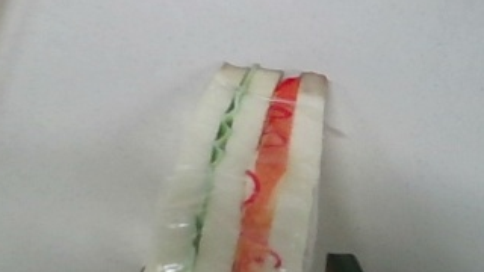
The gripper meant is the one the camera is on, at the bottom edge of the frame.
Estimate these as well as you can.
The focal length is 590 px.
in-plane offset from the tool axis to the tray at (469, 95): 12.2 centimeters right and 3.1 centimeters up
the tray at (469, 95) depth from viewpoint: 23.7 centimeters
